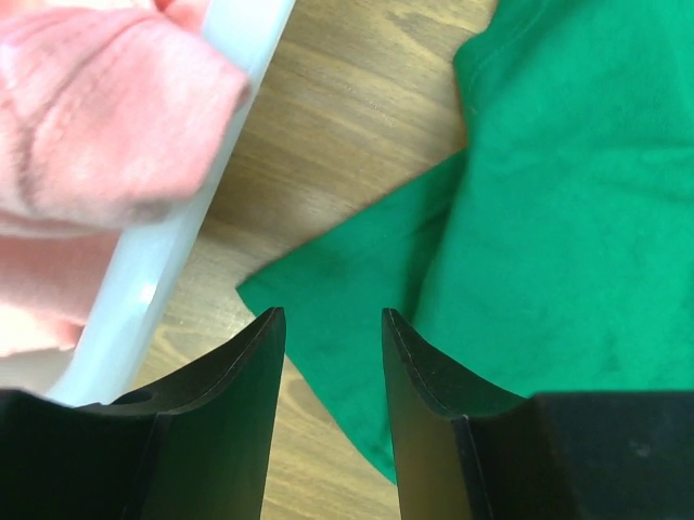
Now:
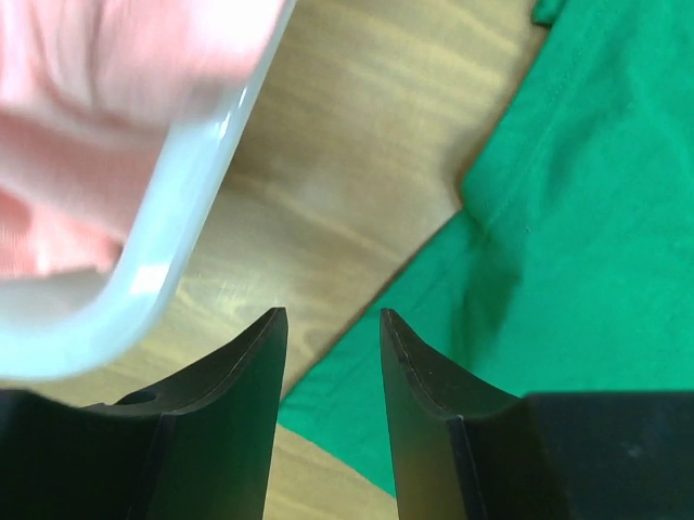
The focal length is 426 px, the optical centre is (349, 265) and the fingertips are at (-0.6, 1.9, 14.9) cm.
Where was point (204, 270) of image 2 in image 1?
[185, 318]
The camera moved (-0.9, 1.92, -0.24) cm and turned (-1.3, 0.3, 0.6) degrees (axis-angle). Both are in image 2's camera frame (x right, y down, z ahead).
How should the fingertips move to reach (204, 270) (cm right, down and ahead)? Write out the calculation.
In image 1: (185, 318)
Lens distortion: small
Corrected for the turn = (185, 318) rotated by (1.3, -0.3, -0.6) degrees = (183, 310)
Disparity in y = 310 - 270 = 40 px
Pixels from centre = 310 - 265 = 45 px
Depth = (focal length * move down - pixels from centre * move ahead) / disparity = (426 * 1.92 - 45 * (-0.24)) / 40 = (817.92 - (-10.8)) / 40 = 828.72 / 40 = 20.7 cm
Right of the camera = (x - centre x) * depth / focal length = (204 - 349) * 20.7 / 426 = -7.0 cm
Down from the camera = (y - centre y) * depth / focal length = (270 - 265) * 20.7 / 426 = 0.2 cm
Offset = (right, down, depth) - fingertips = (-7.0, 0.2, 20.7) - (-0.6, 1.9, 14.9) = (-6.4, -1.7, 5.8) cm
Would the fingertips close on that exact spot? no
